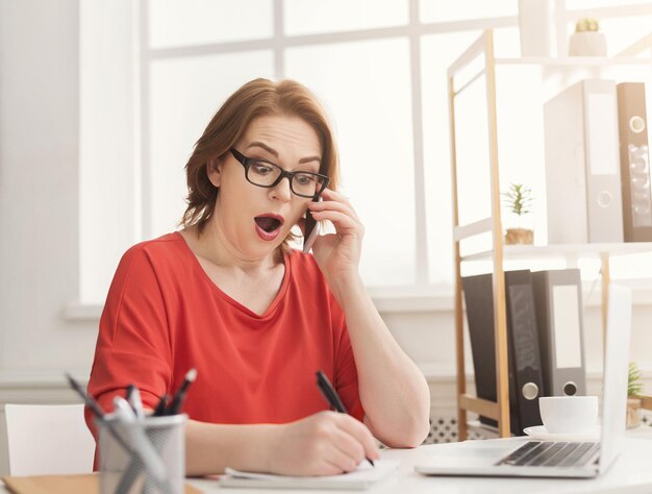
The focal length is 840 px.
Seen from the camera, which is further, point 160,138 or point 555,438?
point 160,138

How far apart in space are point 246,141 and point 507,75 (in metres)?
1.32

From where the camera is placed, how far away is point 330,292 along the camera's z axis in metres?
1.82

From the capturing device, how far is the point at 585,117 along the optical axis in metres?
2.12

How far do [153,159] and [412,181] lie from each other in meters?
0.94

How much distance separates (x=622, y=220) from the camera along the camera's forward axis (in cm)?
212

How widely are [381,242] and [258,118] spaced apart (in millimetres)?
1242

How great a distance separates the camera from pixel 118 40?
2992 mm

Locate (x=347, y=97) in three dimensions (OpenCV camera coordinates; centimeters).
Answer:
(7, -52, 292)

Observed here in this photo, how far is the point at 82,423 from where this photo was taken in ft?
5.50

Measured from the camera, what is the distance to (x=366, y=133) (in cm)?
290

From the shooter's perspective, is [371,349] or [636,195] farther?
[636,195]

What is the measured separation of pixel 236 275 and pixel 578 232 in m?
0.92

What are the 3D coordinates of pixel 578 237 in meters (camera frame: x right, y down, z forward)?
(0.64, -0.03, 2.14)

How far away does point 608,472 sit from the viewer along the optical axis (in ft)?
3.67

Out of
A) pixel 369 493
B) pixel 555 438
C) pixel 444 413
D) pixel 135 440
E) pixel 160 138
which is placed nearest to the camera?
pixel 135 440

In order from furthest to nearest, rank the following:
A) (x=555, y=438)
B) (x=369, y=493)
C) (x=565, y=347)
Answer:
(x=565, y=347) > (x=555, y=438) > (x=369, y=493)

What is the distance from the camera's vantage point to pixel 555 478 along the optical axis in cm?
107

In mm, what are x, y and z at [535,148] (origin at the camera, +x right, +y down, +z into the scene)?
(669, -314, 2693)

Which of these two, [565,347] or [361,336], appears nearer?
[361,336]

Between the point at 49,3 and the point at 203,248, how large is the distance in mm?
1555

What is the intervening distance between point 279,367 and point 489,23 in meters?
1.65

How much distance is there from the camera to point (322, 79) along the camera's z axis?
294cm
